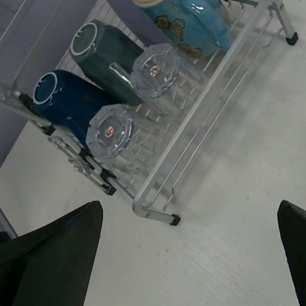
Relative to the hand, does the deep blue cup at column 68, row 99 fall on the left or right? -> left
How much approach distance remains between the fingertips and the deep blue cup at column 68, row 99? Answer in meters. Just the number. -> 0.232
